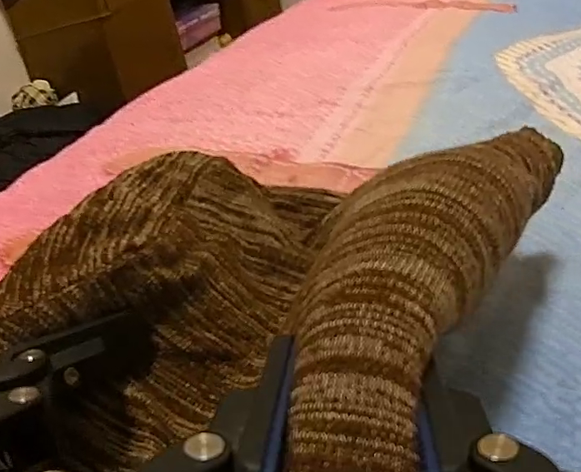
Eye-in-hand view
[request] I'm trying to figure out how much farther back the surface at <22, 90> is than the surface at <565, 245>. Any idea? Reply in plain English.
[reply] The range offset of the surface at <22, 90> beyond the surface at <565, 245> is 147.1 cm.
[request] Tell me the distance from the viewpoint to the surface at <567, 236>. Reply in plain English.
[reply] The surface at <567, 236> is at a depth of 23.5 cm.
[request] Estimate the distance between the camera and the surface at <3, 150>. Reply in plain English.
[reply] The range from the camera to the surface at <3, 150> is 154.8 cm.
[request] Camera distance of the surface at <543, 408>? Reply in plain English.
[reply] In this image, the depth of the surface at <543, 408> is roughly 16.6 cm.
[request] Find the depth of the surface at <561, 397>. Reply in plain English.
[reply] Seen from the camera, the surface at <561, 397> lies at a depth of 16.7 cm.
